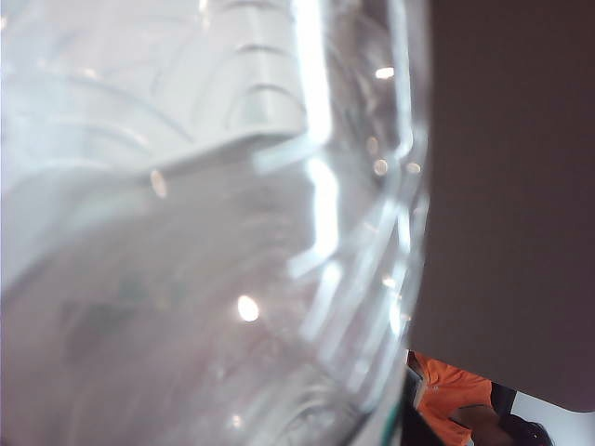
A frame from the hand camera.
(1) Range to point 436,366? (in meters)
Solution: about 1.556 meters
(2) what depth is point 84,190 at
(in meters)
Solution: about 0.345 meters
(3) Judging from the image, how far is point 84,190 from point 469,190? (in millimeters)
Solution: about 377 millimeters
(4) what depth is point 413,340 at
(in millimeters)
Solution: about 571 millimeters
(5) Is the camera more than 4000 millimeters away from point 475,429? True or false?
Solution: false
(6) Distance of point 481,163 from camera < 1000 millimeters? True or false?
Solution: true
